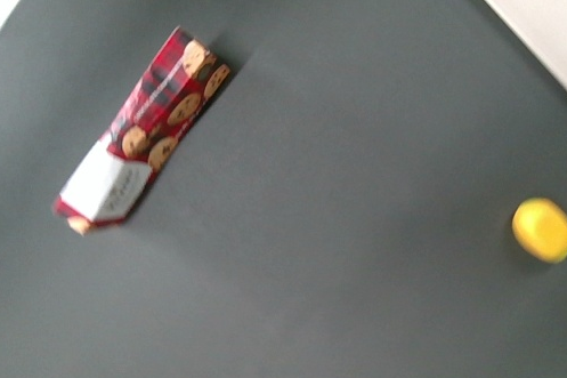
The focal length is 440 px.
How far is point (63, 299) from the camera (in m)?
0.57
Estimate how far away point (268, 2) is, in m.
0.51
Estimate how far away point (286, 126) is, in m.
0.53
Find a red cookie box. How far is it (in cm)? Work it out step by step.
Pixel: (184, 75)
Endpoints: (75, 230), (204, 47)
Apparent span = √((204 − 75)² + (230 − 47)²) = 224 px
True span ≈ 23.5 cm
Depth = focal length × true span ÷ apparent span = 440 × 23.5 ÷ 224 = 46.2 cm
